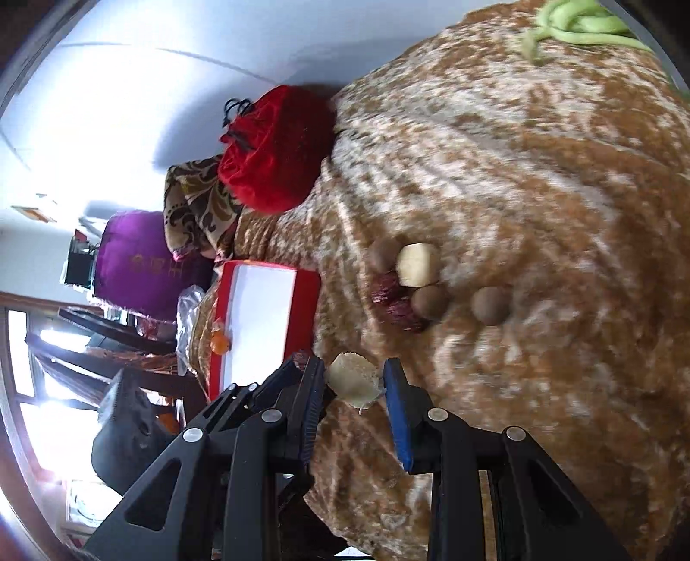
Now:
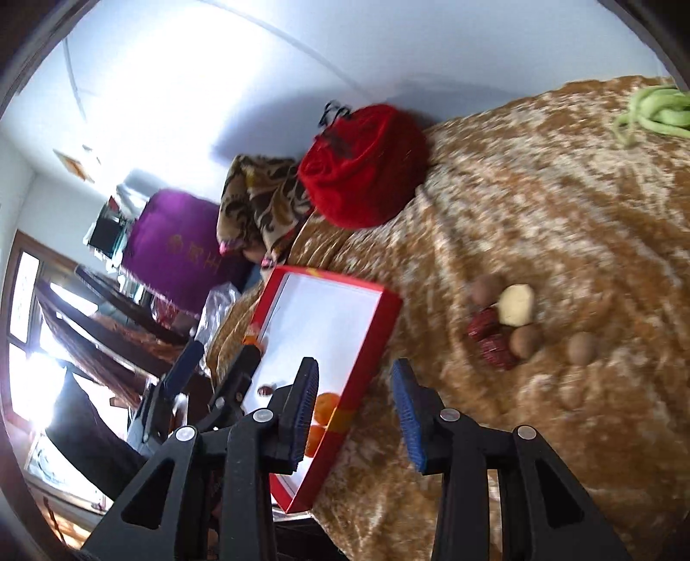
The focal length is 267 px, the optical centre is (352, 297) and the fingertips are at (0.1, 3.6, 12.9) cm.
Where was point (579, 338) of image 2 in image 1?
[484, 292]
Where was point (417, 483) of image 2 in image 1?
[357, 451]
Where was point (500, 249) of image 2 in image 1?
[398, 207]
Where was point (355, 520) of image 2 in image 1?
[320, 489]
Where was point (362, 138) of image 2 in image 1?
[260, 129]
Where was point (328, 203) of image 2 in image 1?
[247, 196]
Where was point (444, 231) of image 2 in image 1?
[344, 201]
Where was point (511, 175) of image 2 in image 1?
[399, 127]
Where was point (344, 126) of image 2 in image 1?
[242, 122]
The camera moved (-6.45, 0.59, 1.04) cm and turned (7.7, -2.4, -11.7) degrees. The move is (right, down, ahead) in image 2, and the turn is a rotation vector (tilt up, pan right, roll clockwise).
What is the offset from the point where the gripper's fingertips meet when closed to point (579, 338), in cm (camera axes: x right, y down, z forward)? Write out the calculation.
In image 1: (484, 292)
Lens distortion: too large to triangulate
Depth by eye: about 11.8 cm
Right of the camera: about 14.1 cm
Down from the camera: about 2.5 cm
Offset = (right, down, depth) - fingertips = (14.1, 2.5, 11.8) - (0.1, 3.6, 12.9) = (14.0, -1.1, -1.1) cm
Between the fingers? no
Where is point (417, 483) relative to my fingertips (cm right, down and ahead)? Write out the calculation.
In image 1: (357, 451)
Lens distortion: too large to triangulate
Depth by eye: about 15.9 cm
Right of the camera: about 4.9 cm
Down from the camera: about 14.0 cm
Offset = (right, down, depth) - fingertips = (4.9, 14.0, 15.9) - (0.1, 3.6, 12.9) = (4.8, 10.4, 3.0) cm
Between the fingers? no
